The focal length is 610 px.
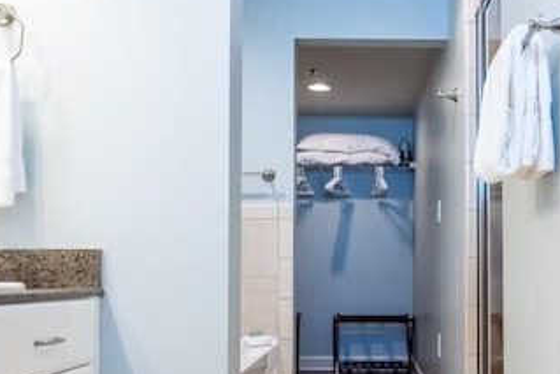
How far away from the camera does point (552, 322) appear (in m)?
1.32

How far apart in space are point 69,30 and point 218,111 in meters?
0.46

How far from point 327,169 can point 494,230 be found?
3198mm

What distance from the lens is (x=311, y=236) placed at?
586 centimetres

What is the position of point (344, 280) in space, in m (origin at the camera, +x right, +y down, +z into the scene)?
(0.63, 0.90, 5.77)

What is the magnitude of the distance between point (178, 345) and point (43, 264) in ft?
1.36

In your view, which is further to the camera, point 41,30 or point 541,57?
point 41,30

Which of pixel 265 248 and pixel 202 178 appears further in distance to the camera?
pixel 265 248

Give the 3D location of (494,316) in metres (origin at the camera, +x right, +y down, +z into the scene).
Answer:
(0.90, 0.54, 2.41)

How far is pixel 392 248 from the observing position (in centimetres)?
574

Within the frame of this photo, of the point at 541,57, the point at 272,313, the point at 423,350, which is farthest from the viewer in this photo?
the point at 423,350

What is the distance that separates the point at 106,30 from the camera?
70.3 inches

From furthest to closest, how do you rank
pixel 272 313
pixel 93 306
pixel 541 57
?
pixel 272 313 > pixel 93 306 > pixel 541 57

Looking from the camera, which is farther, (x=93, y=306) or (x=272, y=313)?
(x=272, y=313)

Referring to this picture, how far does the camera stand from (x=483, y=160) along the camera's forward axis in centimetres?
141

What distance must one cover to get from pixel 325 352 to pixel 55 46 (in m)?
4.46

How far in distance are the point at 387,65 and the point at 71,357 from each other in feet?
11.2

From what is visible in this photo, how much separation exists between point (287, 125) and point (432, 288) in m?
1.53

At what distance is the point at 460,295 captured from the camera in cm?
276

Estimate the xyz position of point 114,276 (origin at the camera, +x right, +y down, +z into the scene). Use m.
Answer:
(-0.43, 0.24, 1.70)

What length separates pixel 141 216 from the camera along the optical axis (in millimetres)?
1706

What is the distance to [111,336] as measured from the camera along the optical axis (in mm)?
1674

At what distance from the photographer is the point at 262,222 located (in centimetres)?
337
